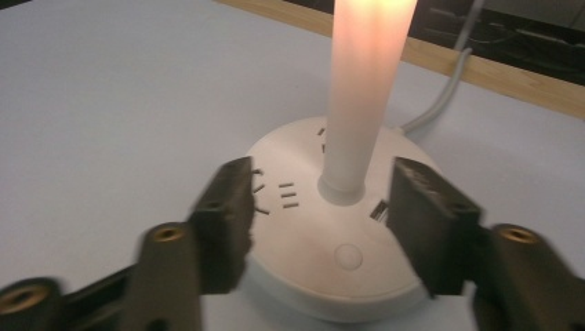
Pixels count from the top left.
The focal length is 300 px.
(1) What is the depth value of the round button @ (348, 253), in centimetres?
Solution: 13
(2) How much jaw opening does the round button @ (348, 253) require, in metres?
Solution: 0.01
